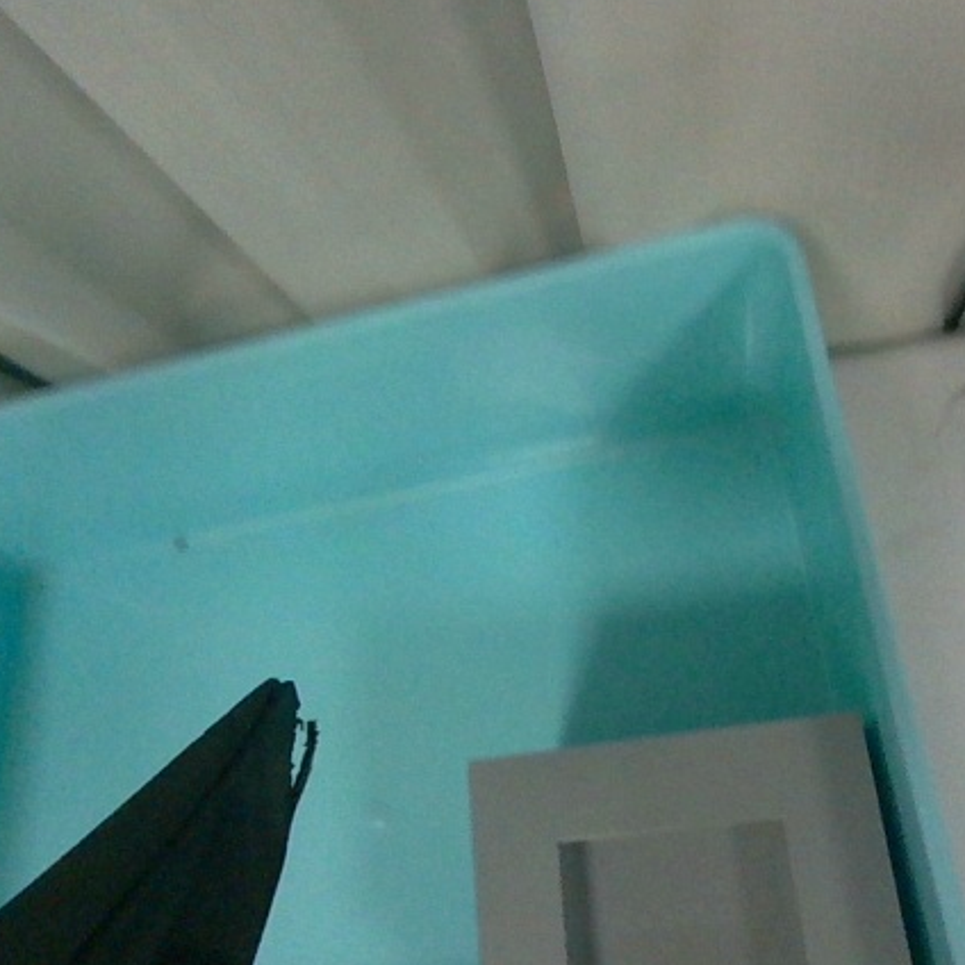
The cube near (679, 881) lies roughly 12.1 cm from the fingertips.
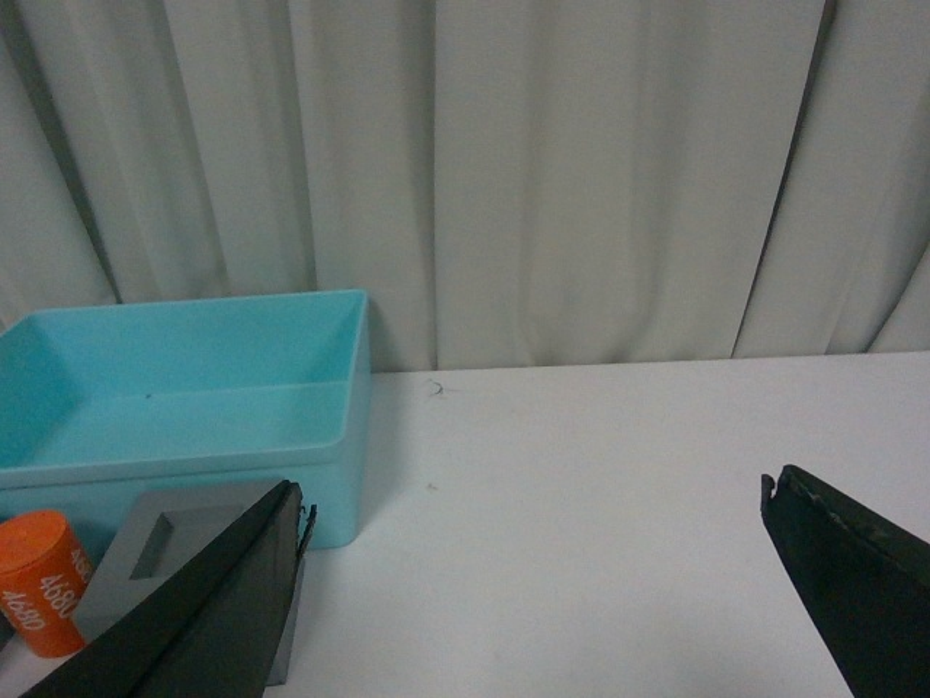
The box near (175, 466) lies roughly 32.2 cm from the fingertips.
